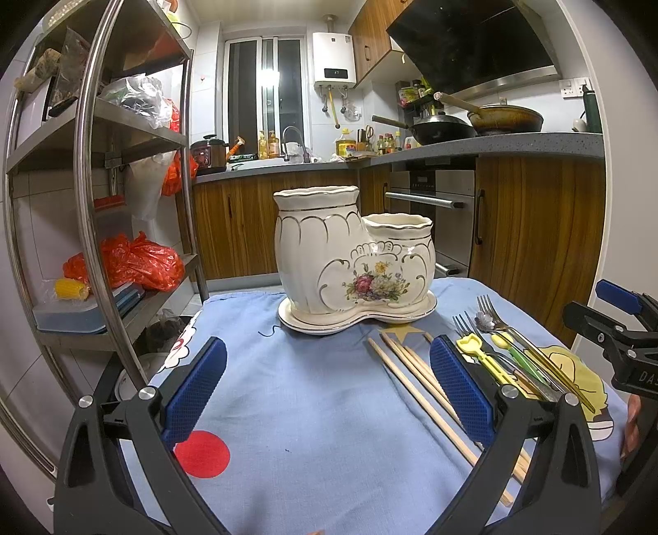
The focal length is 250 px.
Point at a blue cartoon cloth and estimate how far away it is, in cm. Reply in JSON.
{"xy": [309, 391], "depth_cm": 18.8}
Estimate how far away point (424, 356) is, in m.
0.221
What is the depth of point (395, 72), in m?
1.362
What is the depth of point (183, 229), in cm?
145.6
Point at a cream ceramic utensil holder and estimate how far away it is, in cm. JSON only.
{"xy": [354, 254], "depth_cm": 23.0}
